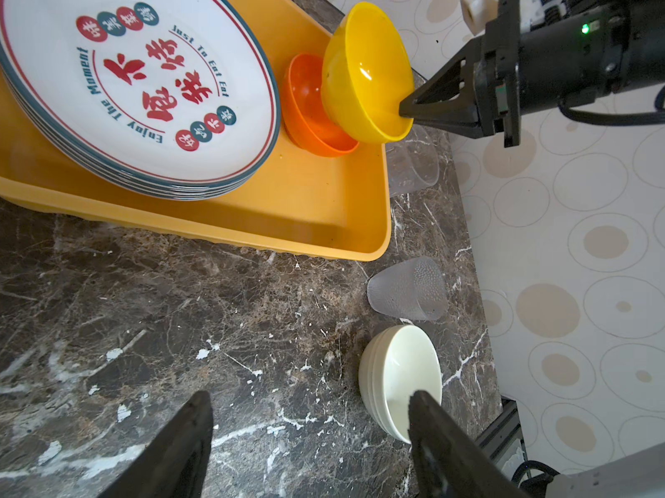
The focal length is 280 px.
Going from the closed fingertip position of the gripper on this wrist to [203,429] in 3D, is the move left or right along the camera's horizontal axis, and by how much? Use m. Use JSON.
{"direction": "left", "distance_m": 0.032}

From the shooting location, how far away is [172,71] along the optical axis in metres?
0.231

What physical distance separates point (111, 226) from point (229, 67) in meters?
0.178

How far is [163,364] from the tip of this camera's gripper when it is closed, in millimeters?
175

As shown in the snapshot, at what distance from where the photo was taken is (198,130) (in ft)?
0.773

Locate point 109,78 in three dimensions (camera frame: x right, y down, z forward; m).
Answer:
(-0.168, -0.120, 0.197)

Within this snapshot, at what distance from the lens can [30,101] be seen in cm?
15.1

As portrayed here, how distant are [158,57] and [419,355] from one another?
0.402 metres

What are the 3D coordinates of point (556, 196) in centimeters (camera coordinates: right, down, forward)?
(46.2, -10.1, 62.3)

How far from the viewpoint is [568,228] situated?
1.995ft

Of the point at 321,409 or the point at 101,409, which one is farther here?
the point at 321,409

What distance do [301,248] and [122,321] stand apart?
5.69 inches

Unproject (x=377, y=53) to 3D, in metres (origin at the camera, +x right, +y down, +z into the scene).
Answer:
(0.044, -0.188, 0.292)

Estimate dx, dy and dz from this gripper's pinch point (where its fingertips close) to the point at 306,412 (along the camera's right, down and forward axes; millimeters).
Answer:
(-19, 109, 197)

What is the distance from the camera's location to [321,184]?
1.203 ft

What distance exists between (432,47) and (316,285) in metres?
0.614

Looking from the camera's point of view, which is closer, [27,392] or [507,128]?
[27,392]

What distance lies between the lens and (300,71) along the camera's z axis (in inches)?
12.69

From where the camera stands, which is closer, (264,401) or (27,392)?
(27,392)

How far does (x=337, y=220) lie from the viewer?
37.1 cm

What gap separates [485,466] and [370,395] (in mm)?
252

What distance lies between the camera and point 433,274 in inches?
14.41

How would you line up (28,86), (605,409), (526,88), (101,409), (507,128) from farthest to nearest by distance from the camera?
(605,409) → (507,128) → (526,88) → (101,409) → (28,86)

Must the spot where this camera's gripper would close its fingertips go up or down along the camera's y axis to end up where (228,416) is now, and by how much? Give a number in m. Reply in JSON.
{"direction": "down", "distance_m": 0.086}

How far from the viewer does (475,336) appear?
59.1 cm

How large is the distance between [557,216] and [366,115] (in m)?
0.580

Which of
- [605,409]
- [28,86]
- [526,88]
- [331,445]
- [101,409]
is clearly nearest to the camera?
[28,86]
